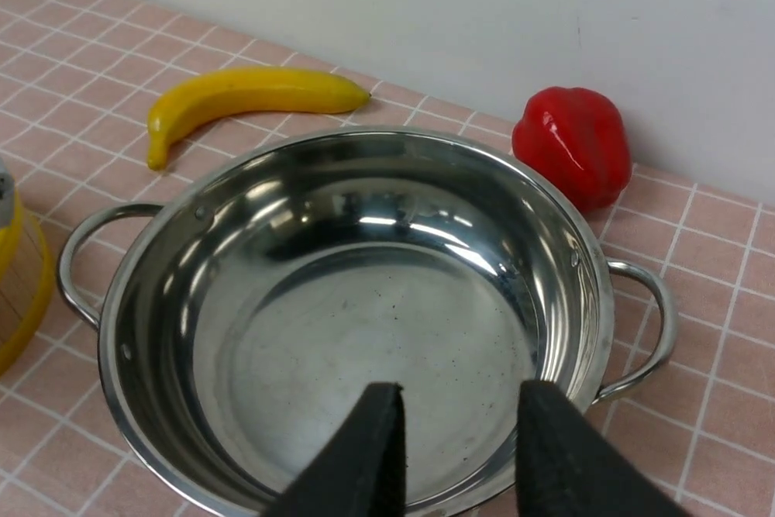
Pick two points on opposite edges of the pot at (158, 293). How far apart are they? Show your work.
Actual span ≈ 27.3 cm
Edge pixels: (119, 428), (593, 235)
Span in the image = √((593 - 119)² + (428 - 235)²) = 512 px
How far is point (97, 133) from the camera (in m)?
0.624
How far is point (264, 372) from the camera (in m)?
0.436
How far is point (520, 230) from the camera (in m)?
0.461
